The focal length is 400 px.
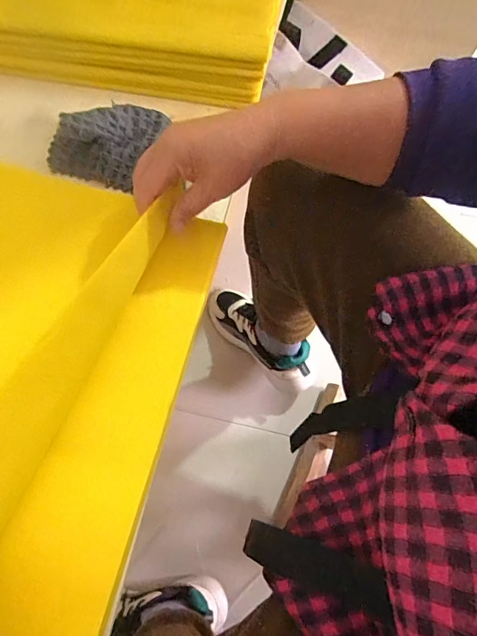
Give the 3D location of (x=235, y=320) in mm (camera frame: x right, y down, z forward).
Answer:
(-10, 8, 784)

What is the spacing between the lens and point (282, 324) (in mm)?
610

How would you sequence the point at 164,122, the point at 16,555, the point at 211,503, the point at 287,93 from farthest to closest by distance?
the point at 211,503 → the point at 164,122 → the point at 287,93 → the point at 16,555

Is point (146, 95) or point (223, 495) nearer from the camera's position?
point (146, 95)

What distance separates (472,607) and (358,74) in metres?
0.90

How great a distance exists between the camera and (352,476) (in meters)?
0.32

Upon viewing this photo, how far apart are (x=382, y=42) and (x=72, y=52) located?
0.67 meters

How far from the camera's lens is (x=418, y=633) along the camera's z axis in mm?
194

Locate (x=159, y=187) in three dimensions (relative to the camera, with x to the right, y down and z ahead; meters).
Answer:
(-0.065, -0.104, 0.325)

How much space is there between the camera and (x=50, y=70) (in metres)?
0.49

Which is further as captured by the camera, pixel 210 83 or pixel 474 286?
pixel 210 83

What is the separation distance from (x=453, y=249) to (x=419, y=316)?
8.8 cm

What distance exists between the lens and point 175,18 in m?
0.47

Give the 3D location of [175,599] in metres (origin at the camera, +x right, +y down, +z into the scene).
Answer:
(-0.094, 0.411, 0.559)

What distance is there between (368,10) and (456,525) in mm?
919

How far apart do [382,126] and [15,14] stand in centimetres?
43.2

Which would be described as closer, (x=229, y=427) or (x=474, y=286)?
(x=474, y=286)

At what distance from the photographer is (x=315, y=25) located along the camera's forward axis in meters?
0.83

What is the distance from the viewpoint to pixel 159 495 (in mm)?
711

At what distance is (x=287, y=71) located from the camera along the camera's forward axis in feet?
2.68

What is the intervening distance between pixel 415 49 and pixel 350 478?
0.91 m

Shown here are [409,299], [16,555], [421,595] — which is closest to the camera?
[421,595]

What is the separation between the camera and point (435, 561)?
0.645 feet
